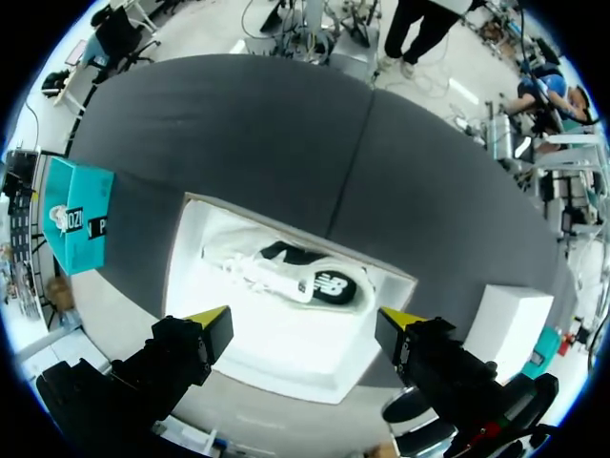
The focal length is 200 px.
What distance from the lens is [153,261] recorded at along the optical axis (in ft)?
1.217

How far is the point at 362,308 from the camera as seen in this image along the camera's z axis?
265mm

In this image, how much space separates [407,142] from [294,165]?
239 mm

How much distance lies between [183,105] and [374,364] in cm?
77.2

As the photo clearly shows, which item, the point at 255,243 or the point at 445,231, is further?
the point at 445,231

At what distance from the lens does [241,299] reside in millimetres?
370

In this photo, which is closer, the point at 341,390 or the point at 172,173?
the point at 341,390

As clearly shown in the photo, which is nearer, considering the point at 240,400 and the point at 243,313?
the point at 243,313

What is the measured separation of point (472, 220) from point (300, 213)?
16.01 inches

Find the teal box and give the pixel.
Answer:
(75, 214)

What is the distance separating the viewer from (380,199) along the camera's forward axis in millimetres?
359

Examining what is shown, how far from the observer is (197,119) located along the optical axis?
34.6cm

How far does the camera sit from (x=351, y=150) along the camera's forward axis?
1.155 feet

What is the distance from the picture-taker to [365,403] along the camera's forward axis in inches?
15.70

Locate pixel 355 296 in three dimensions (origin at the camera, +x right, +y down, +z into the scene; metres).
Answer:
(0.080, 0.102, 0.315)

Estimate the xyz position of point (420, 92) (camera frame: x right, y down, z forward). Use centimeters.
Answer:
(85.1, -106.3, 103.8)

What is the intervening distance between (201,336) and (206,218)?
328mm

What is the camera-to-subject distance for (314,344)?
378mm
